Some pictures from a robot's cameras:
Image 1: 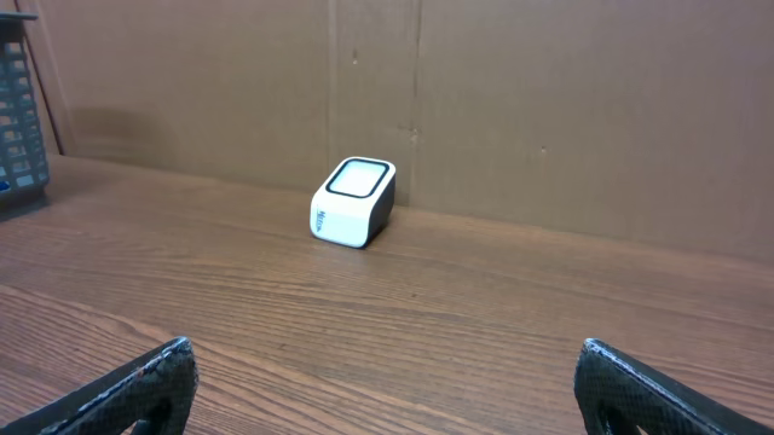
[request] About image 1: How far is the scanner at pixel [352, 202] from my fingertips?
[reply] Around 43.1 centimeters to the scanner at pixel [352, 202].
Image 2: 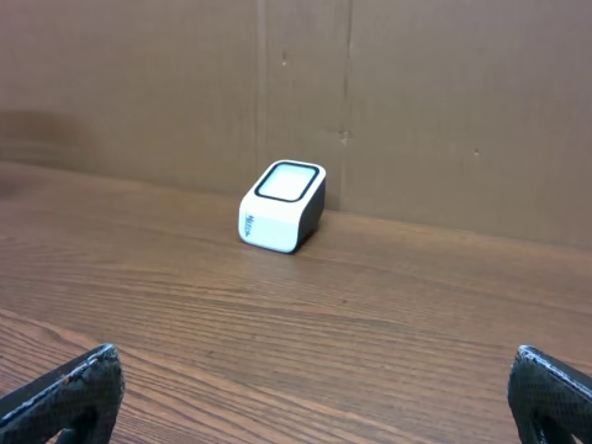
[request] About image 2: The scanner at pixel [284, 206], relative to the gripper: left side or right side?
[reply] The scanner at pixel [284, 206]? left.
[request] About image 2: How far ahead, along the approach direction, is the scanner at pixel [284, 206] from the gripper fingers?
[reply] 40.8 centimeters ahead.
